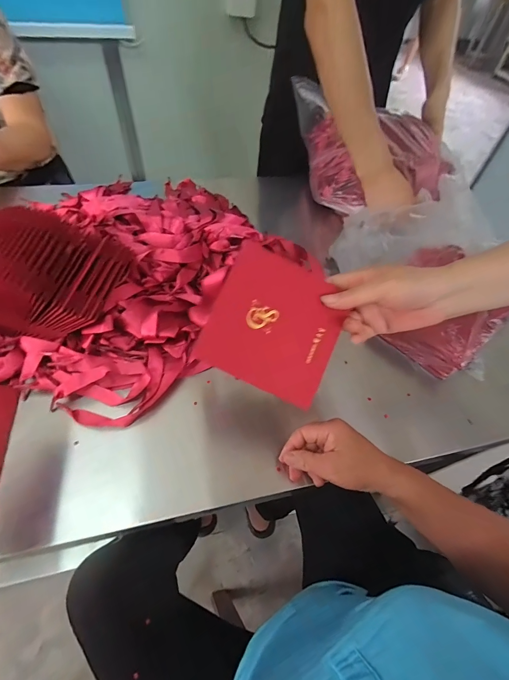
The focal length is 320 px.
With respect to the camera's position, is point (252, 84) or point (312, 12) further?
point (252, 84)

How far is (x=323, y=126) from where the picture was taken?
26.30 inches

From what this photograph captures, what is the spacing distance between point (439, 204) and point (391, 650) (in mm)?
598

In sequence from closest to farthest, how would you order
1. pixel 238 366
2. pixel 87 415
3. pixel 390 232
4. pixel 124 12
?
1. pixel 238 366
2. pixel 87 415
3. pixel 390 232
4. pixel 124 12

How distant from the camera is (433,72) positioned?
0.731 metres

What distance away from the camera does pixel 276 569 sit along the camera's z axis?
1081 millimetres

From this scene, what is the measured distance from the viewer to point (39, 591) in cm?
93.0

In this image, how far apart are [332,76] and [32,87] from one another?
2.651ft

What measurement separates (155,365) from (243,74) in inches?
46.35

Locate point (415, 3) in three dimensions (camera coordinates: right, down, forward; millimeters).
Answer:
(357, -746, 707)

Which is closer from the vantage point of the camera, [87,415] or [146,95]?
[87,415]

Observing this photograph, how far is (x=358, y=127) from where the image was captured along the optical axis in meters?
0.514

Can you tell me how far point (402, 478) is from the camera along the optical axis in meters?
0.354

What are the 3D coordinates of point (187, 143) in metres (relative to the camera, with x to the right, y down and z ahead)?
(-0.270, -0.796, 1.292)

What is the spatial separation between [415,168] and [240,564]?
1.227 meters

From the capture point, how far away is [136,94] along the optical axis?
1218mm

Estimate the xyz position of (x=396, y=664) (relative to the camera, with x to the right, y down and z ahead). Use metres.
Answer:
(0.096, 0.218, 0.214)

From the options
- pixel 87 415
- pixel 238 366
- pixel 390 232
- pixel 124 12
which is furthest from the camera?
pixel 124 12

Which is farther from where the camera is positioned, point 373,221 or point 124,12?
point 124,12

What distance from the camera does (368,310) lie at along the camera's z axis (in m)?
0.369

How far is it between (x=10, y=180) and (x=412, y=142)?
1.030 metres

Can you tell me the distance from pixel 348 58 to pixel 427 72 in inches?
16.27

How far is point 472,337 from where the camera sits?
0.465 m
